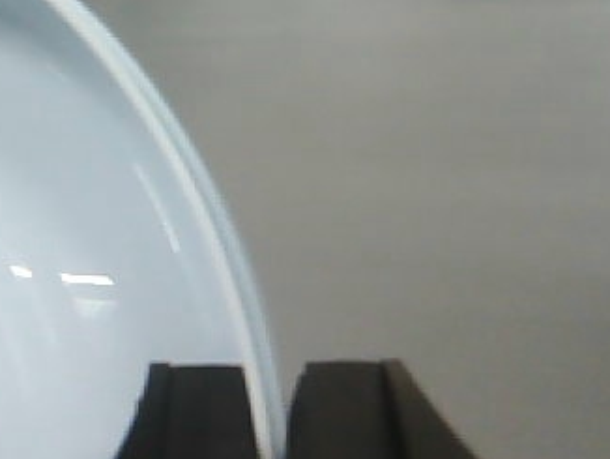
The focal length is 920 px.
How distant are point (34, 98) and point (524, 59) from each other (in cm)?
239.0

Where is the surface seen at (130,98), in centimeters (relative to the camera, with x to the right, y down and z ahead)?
(-2.5, -1.9, 13.2)

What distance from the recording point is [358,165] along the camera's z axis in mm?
2059

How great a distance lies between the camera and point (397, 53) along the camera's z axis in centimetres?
251.8

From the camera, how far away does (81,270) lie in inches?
5.73

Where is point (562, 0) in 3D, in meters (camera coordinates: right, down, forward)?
(0.746, -0.665, 2.695)

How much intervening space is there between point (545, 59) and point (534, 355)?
1.10 m

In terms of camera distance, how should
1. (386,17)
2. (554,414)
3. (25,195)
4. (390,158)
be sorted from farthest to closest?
(386,17) → (390,158) → (554,414) → (25,195)

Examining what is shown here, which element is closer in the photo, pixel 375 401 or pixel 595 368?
pixel 375 401

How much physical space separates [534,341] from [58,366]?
1.47m

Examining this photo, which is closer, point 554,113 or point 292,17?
point 554,113

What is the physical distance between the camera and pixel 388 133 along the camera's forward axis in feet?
7.09

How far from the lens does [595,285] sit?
165.5 cm

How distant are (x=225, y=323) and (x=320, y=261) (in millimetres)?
1654

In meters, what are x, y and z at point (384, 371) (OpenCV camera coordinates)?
(0.009, 0.017, 0.110)

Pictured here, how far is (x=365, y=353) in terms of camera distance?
156.2cm

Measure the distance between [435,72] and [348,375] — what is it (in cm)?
235.5

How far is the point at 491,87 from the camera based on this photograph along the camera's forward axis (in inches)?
90.54

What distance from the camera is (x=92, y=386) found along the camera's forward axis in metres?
0.14

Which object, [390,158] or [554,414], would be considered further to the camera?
[390,158]

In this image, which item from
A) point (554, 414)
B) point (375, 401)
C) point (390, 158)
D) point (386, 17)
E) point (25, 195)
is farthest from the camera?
point (386, 17)

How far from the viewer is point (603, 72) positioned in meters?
2.30

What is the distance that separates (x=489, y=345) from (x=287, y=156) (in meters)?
0.76
